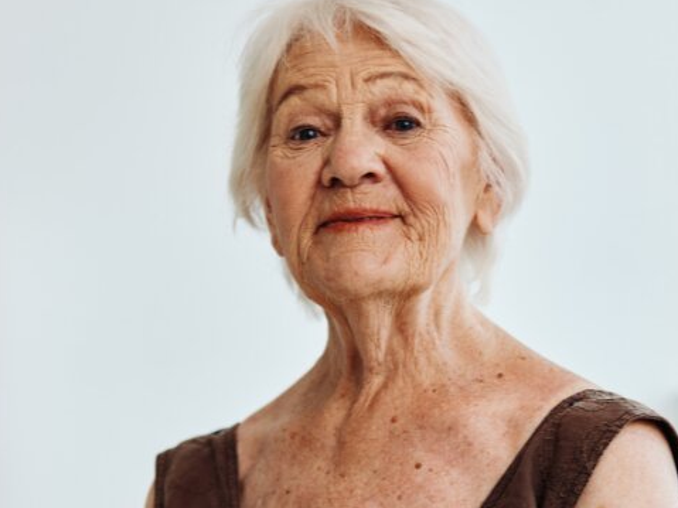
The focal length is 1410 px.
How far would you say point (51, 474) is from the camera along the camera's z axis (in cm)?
299

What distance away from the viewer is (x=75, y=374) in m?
3.01

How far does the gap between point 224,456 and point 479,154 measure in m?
0.42

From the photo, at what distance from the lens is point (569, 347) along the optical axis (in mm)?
3139

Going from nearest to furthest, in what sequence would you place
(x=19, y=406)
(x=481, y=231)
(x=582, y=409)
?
(x=582, y=409) < (x=481, y=231) < (x=19, y=406)

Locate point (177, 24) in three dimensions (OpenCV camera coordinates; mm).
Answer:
(-347, -493, 3090)

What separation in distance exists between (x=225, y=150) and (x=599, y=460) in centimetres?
197

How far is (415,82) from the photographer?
1.37 metres

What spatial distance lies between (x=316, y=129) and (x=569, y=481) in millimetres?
433

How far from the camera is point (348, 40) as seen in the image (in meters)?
1.39

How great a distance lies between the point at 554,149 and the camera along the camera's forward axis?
10.4 feet

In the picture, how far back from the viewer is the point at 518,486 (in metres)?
1.24

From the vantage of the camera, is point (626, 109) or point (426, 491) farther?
point (626, 109)

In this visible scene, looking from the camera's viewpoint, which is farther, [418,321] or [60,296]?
[60,296]

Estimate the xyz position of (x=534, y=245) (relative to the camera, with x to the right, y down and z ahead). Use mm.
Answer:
(437, -19, 3134)

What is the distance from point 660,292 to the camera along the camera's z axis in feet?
10.4

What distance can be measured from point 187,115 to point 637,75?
1017mm

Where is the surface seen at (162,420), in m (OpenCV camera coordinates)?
(-0.38, 0.36, 3.03)

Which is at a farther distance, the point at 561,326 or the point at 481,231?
the point at 561,326

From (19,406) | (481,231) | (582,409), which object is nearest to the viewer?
(582,409)

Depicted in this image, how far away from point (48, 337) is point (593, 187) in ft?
4.08

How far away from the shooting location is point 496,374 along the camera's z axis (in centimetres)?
137

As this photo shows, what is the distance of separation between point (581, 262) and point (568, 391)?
6.15ft
